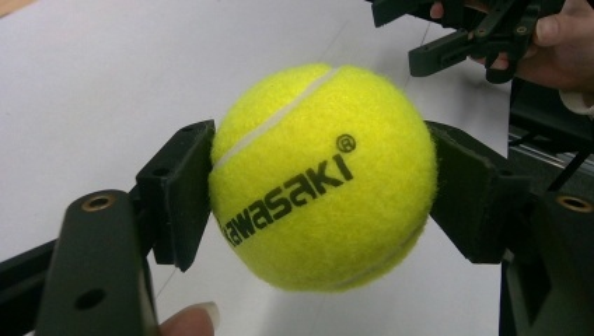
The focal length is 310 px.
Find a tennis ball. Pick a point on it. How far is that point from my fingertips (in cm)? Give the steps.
Where the fingertips would meet: at (310, 155), depth ~ 10.8 cm
Tennis ball: at (322, 178), depth ~ 7.3 cm
Forward = object depth - fingertip depth = 7.3 - 10.8 = -3.5 cm
Right of the fingertips ~ 0.1 cm
Down from the fingertips ~ 0.7 cm
Distance = sqrt(forward**2 + right**2 + down**2) = sqrt((-3.5)**2 + 0.1**2 + 0.7**2) = 3.6 cm
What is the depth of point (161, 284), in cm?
18.3
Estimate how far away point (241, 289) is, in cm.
18.9
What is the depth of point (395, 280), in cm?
20.3
